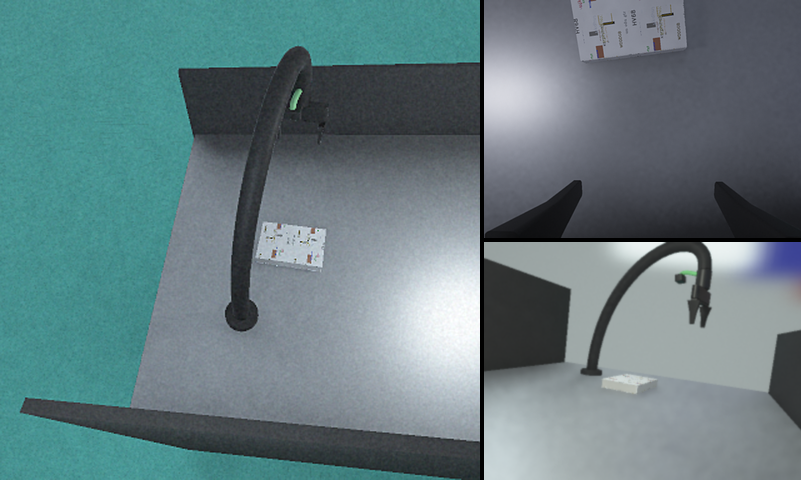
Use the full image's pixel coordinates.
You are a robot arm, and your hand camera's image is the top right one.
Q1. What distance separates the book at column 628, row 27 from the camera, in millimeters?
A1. Maybe 327 millimeters.

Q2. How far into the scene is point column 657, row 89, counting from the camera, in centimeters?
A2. It's about 36.9 centimeters away.

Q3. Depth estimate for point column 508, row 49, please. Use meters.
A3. About 0.370 meters.

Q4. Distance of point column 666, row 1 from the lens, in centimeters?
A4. Approximately 31.7 centimeters.

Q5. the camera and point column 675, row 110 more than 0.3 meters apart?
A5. Yes

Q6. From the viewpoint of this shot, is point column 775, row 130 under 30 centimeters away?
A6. No

